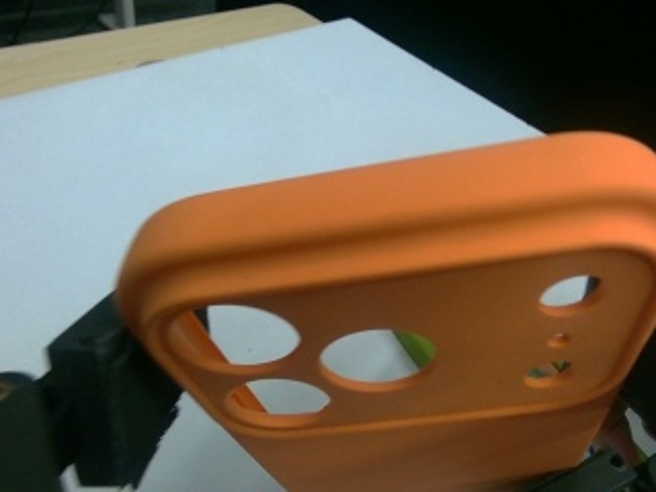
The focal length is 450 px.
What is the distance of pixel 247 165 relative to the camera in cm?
31.5

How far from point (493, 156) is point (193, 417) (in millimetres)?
185

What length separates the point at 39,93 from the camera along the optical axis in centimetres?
31.6

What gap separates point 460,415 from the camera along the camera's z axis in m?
0.08

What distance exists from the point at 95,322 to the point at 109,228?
0.667ft

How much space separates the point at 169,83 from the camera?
1.172ft

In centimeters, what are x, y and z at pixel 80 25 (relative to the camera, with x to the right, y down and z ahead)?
(-86.9, -77.8, 161.5)

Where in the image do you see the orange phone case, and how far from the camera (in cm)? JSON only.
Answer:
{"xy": [413, 236], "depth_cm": 5.2}

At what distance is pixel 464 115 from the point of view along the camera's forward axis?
432 mm

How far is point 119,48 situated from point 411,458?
1.454 ft

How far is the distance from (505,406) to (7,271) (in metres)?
0.24

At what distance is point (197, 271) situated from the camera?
57 millimetres

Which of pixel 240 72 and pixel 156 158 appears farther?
pixel 240 72

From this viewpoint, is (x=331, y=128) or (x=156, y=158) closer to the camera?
(x=156, y=158)

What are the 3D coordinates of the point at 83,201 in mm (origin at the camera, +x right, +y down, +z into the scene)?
(-140, -25, 262)

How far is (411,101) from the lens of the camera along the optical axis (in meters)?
0.43

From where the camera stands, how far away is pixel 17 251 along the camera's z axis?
0.763 ft

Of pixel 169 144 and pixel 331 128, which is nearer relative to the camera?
pixel 169 144
